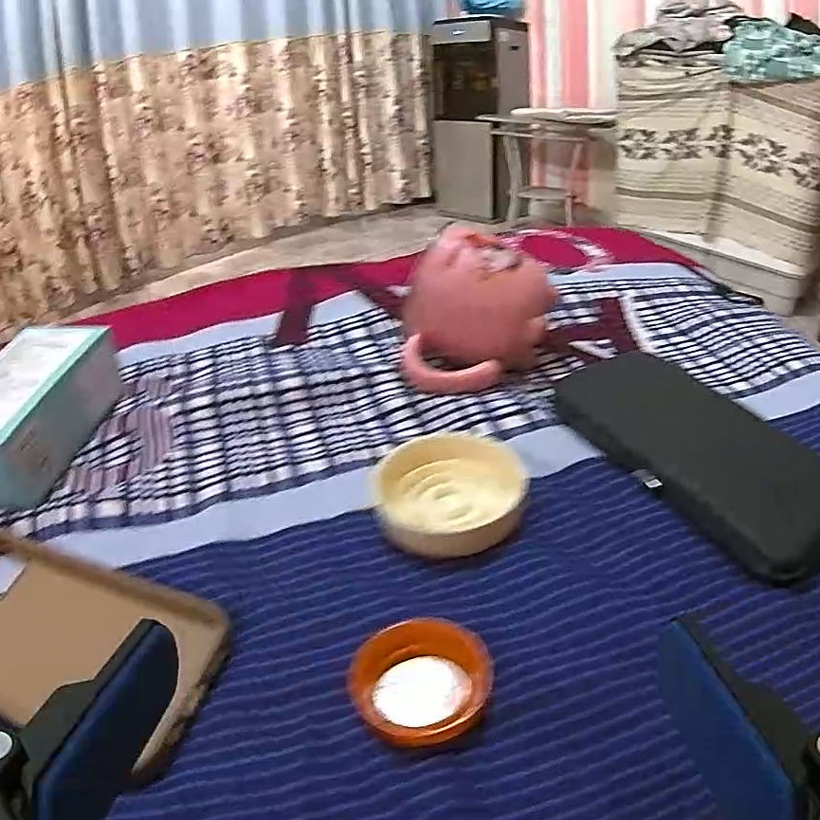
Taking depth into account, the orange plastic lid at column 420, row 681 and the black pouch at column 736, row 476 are 158 mm apart.
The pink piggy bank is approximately 75 mm in width.
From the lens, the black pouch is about 224 mm away.
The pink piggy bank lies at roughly 292 mm from the camera.
